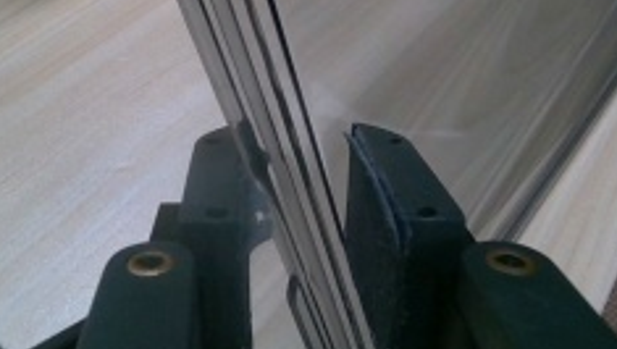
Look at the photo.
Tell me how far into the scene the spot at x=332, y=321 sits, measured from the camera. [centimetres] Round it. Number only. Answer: 11
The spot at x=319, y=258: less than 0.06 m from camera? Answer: No
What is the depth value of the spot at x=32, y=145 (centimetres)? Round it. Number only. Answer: 18
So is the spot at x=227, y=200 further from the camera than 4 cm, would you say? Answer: Yes
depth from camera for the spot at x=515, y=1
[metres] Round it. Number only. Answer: 0.26
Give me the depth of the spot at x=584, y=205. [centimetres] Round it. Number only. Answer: 22
